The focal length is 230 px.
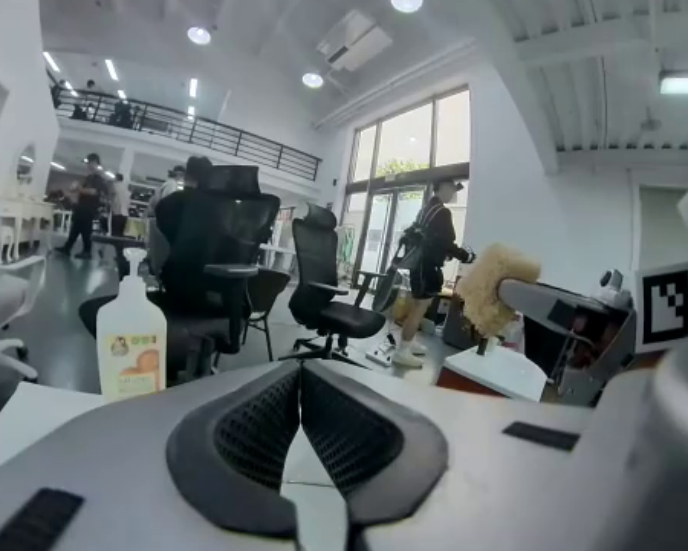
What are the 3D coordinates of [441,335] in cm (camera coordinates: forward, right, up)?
(312.1, 132.2, -82.4)

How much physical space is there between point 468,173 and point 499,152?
65.8 centimetres

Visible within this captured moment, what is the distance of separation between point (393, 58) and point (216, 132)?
15.603 feet

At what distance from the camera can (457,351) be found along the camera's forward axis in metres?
2.651

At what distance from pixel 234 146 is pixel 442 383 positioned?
257.58 inches

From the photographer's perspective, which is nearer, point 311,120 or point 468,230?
point 468,230

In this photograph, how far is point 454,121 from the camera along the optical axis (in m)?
3.839

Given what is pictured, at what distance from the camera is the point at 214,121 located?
4567 mm

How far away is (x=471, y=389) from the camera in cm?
89.0

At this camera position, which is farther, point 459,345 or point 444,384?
point 459,345

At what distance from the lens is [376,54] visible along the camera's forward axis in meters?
3.754

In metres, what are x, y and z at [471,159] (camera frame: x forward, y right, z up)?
(3.383, 2.152, 1.803)

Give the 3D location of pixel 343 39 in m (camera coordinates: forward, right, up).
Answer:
(3.349, 0.225, 4.741)

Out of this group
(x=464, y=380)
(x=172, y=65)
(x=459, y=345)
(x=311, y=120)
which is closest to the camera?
(x=464, y=380)

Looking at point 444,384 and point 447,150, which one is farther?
point 447,150

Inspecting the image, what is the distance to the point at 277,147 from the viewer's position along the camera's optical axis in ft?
19.044

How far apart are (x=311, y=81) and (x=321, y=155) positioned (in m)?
2.497

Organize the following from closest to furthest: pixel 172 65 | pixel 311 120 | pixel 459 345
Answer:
1. pixel 459 345
2. pixel 172 65
3. pixel 311 120

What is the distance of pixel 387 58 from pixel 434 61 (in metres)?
1.463

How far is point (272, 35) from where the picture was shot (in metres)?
3.475

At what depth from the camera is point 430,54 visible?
10.732ft

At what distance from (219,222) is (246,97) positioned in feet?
20.808

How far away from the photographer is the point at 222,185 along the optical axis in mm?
943
